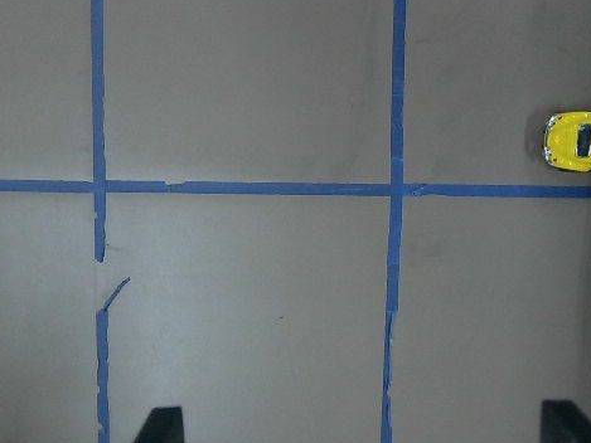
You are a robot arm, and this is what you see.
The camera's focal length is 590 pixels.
In this photo, does pixel column 503, row 257 lie less than 10 in from the point the shot was taken from?
(A) No
(B) Yes
-> (A) No
Tell me the distance from the camera to pixel column 480, row 330.
(A) 19.4 in
(B) 11.1 in
-> (A) 19.4 in
How far back from the lens is pixel column 29, row 123?
(A) 40.8 in
(B) 19.2 in
-> (B) 19.2 in
camera to pixel column 139, row 15 distance pls
(A) 10.5 in
(B) 18.6 in
-> (B) 18.6 in
Estimate the camera's range to pixel column 202, row 310.
(A) 19.8 in
(B) 87.5 in
(C) 9.4 in
(D) 41.6 in
-> (A) 19.8 in
